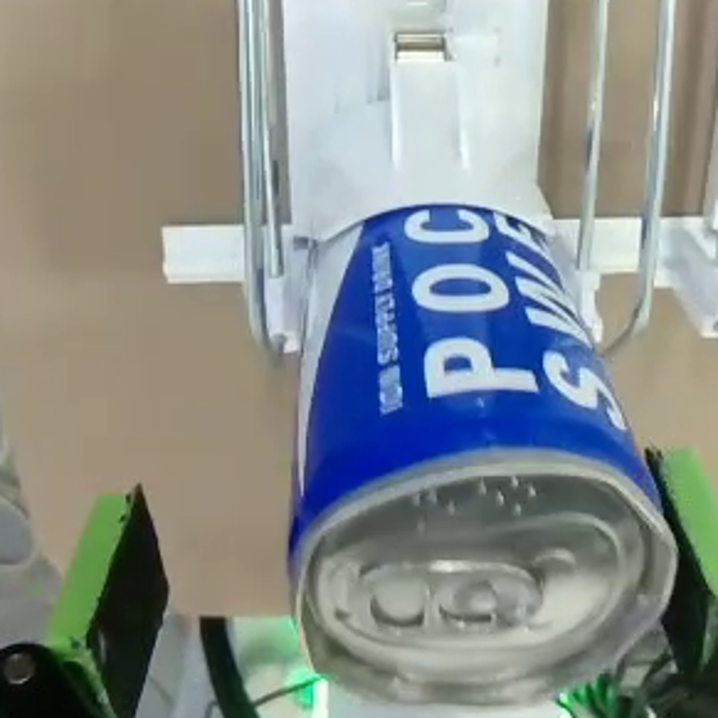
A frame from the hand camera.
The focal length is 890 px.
Query: check: width of the blue can at pixel (470,425) < 7.1 cm?
Result: yep
